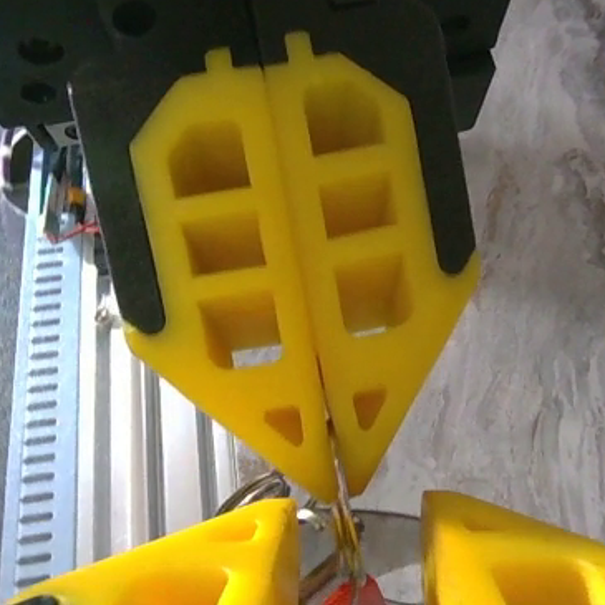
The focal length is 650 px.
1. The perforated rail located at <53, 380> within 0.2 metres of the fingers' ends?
No.
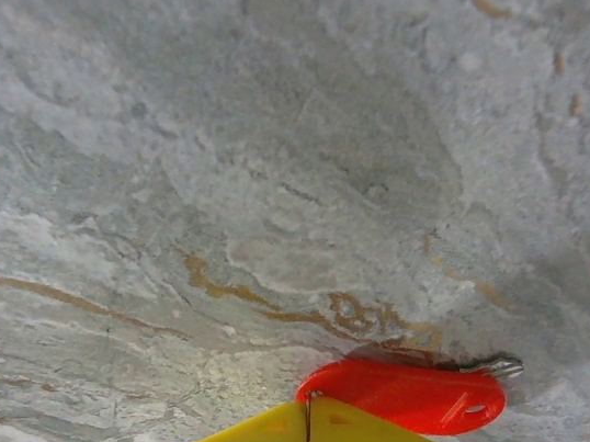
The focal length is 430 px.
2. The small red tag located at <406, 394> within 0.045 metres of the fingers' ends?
Yes.
